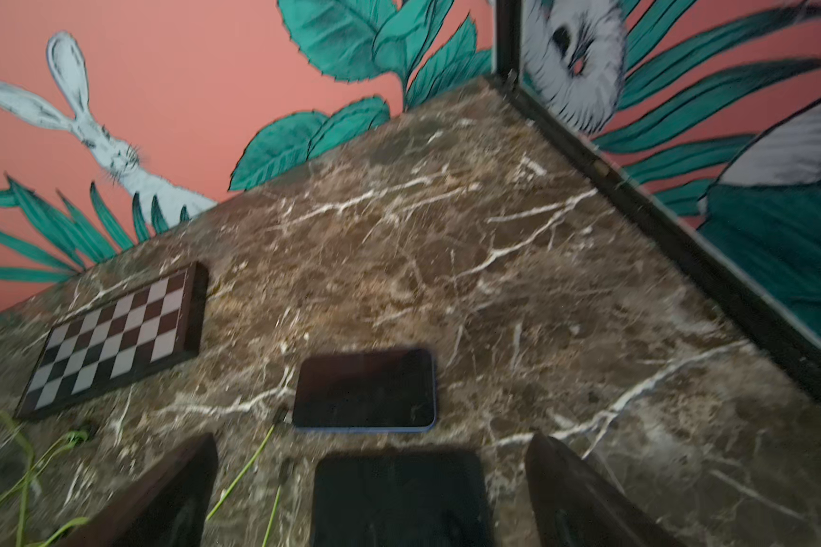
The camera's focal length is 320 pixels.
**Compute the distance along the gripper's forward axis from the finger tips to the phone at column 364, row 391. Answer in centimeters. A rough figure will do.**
17

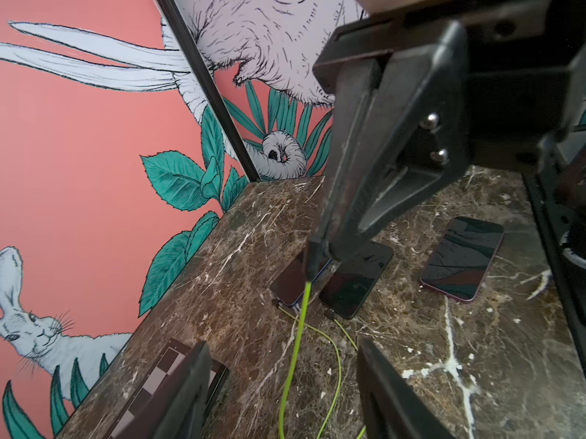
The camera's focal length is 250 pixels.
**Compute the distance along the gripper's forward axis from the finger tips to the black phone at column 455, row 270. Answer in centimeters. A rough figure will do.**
23

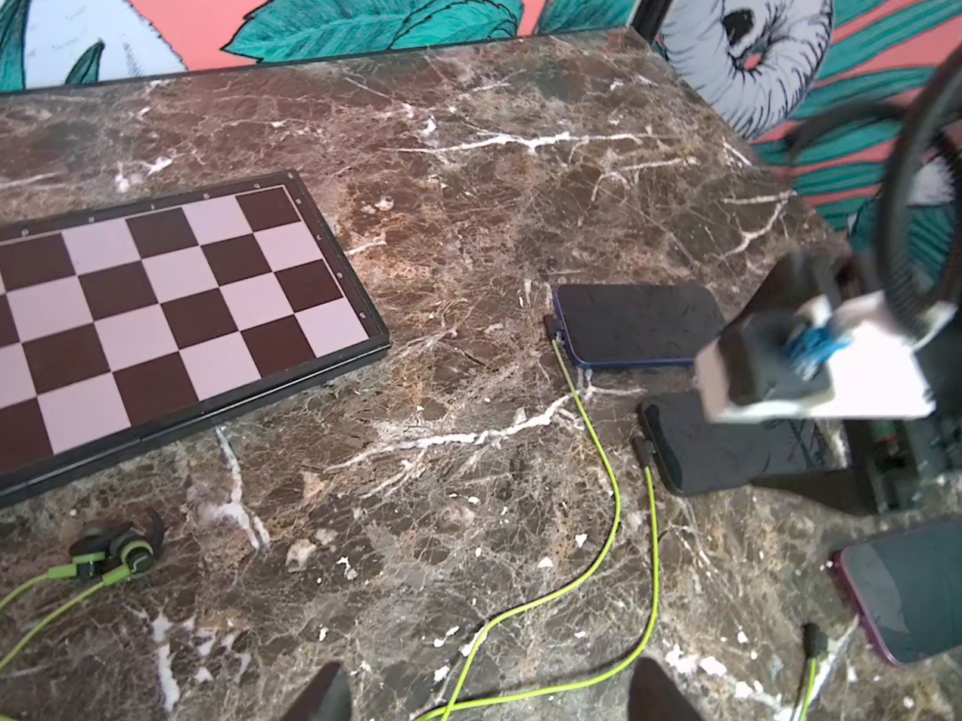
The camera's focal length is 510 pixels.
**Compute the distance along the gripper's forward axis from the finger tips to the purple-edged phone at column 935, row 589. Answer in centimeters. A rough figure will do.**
19

